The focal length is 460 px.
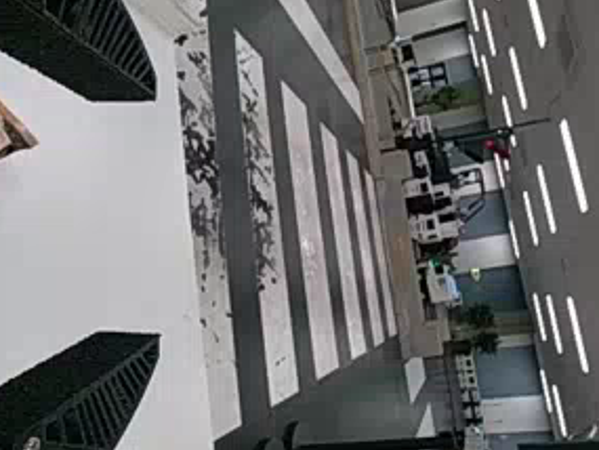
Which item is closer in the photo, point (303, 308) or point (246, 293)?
point (246, 293)

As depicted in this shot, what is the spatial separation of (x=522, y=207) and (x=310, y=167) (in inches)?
349.52

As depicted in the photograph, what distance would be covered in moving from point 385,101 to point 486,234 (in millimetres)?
8098

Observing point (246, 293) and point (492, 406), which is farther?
point (492, 406)

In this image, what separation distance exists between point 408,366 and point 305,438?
13.628 feet

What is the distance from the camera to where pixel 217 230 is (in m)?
2.26

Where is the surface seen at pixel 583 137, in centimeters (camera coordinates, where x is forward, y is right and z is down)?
(525.1, 340.8, -104.9)

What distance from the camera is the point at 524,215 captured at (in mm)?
10940

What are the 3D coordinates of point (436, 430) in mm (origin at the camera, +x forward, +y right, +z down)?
(8546, 2585, 3874)

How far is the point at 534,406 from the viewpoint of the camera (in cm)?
1315.5

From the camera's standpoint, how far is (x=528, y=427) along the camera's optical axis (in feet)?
42.92

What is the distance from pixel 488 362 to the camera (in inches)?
548.46

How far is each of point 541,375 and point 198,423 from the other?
1515.9 cm

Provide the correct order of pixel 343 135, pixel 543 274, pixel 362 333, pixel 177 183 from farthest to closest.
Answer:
pixel 543 274, pixel 343 135, pixel 362 333, pixel 177 183

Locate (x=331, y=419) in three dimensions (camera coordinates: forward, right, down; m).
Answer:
(3.277, 0.229, 1.389)

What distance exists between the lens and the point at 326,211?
13.396ft

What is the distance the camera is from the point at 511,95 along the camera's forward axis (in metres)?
9.39

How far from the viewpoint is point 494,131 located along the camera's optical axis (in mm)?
6145

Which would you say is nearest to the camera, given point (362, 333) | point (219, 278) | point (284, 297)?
point (219, 278)

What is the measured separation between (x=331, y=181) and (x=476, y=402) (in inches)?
480.48

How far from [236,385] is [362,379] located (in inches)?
91.64

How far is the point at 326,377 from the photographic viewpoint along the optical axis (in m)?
3.33
